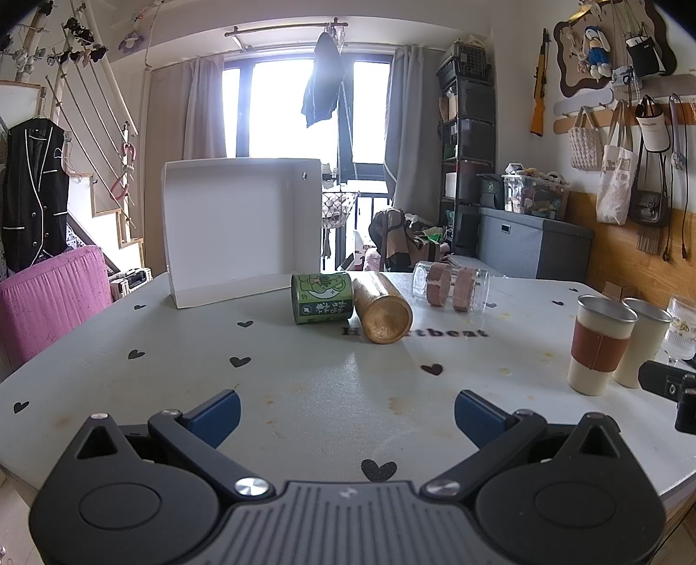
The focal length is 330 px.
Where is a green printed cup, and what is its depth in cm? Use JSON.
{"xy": [321, 297], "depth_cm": 45.9}
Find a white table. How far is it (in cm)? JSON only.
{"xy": [305, 391], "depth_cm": 33.3}
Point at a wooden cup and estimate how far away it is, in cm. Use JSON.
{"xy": [382, 307], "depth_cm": 42.1}
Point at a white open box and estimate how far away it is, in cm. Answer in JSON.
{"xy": [239, 226], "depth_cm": 65.8}
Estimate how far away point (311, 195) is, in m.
0.663
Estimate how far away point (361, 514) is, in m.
0.053
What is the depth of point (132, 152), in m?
1.594
